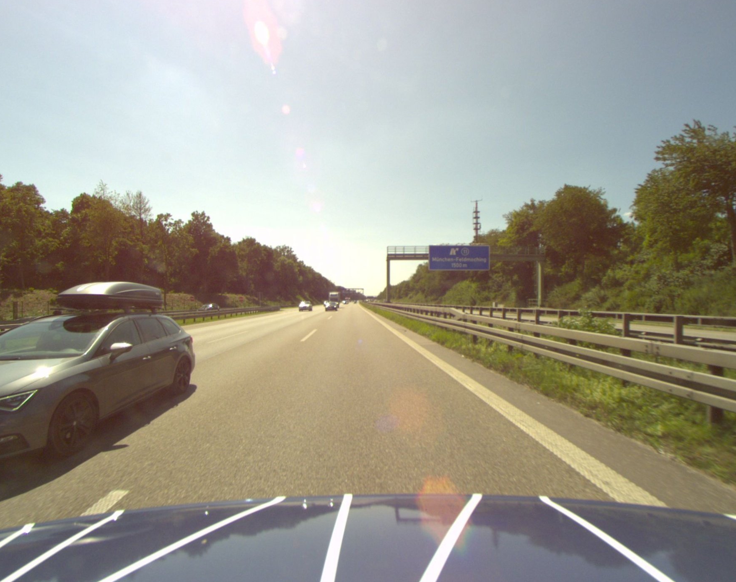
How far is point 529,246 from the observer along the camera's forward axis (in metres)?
60.6

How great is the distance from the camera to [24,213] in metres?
39.6

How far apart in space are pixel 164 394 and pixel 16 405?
2.40 meters

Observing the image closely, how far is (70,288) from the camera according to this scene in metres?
60.5

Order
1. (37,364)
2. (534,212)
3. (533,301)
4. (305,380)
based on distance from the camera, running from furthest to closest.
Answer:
(534,212) → (533,301) → (305,380) → (37,364)

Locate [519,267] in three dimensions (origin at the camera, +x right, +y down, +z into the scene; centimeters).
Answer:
(2354, -359, 6155)

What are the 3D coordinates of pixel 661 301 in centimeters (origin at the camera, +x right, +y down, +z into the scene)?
(2466, 93, 3364)

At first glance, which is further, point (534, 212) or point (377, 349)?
point (534, 212)

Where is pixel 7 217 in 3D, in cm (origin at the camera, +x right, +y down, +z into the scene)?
(-3794, -769, 3839)

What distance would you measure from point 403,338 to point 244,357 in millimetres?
6593

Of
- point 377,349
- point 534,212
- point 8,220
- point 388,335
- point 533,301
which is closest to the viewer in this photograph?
point 377,349

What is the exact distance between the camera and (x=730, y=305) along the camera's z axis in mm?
28766

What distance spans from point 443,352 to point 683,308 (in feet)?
97.8

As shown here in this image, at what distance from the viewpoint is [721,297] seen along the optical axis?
29.8m

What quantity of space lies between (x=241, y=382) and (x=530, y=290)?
6018 cm

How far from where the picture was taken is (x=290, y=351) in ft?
41.4

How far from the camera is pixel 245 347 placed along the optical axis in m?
14.0

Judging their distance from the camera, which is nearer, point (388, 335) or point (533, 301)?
point (388, 335)

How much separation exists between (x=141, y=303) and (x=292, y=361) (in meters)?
5.25

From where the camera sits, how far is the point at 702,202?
29.7 m

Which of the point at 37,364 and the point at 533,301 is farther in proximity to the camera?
the point at 533,301

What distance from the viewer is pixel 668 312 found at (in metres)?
32.6

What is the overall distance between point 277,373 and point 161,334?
3.20m
